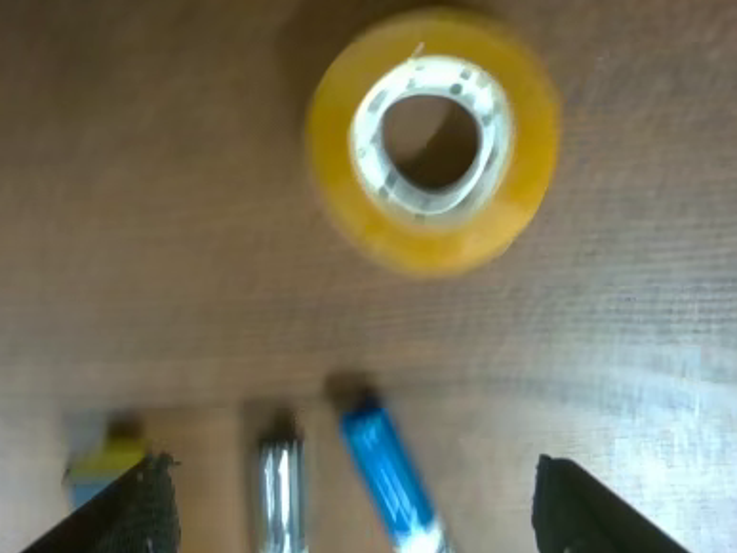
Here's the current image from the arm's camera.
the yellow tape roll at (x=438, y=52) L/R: Right
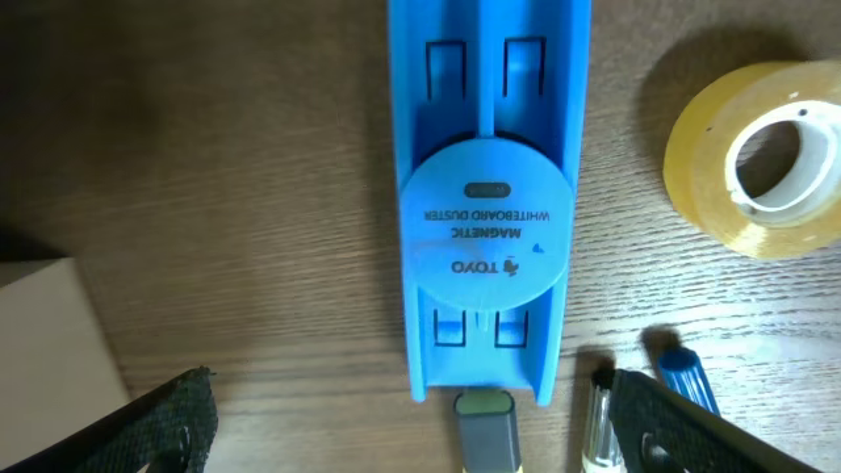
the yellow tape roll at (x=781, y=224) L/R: Right
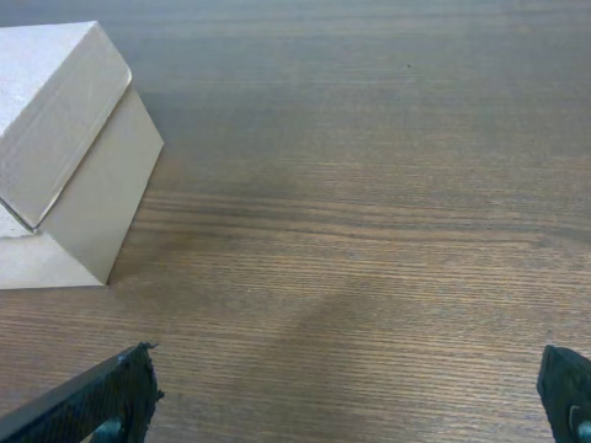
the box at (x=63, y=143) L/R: Left
